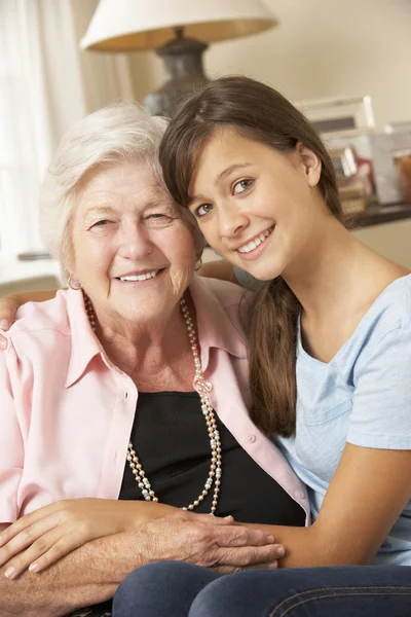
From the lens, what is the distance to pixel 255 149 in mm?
1449

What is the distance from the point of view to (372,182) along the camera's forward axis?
3.02 meters

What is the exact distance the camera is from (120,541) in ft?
4.51

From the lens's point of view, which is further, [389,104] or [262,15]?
[389,104]

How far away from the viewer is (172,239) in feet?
5.26

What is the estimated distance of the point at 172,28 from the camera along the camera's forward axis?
3.31 meters

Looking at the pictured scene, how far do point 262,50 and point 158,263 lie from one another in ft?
8.54

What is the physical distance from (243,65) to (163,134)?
252 centimetres

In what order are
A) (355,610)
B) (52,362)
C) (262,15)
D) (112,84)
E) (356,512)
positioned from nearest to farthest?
(355,610) < (356,512) < (52,362) < (262,15) < (112,84)

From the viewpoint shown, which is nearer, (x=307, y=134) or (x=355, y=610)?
(x=355, y=610)

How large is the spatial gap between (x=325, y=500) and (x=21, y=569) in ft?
1.58

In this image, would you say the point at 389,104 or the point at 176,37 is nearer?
the point at 176,37

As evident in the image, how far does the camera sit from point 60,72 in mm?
3424

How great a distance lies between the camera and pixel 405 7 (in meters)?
3.88

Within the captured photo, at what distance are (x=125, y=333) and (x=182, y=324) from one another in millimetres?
147

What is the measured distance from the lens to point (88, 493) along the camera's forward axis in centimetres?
152

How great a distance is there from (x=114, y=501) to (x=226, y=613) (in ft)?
1.30

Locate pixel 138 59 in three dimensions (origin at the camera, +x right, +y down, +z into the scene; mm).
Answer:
(-301, -1115, 3996)

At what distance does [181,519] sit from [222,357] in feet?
1.36

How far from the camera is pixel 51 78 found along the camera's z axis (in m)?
3.40

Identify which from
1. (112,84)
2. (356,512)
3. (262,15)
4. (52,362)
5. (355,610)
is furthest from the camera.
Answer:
(112,84)

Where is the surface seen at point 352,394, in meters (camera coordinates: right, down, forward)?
(0.24, 0.14, 1.44)

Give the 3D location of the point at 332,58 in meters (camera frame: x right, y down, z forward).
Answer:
(0.56, -1.10, 3.94)
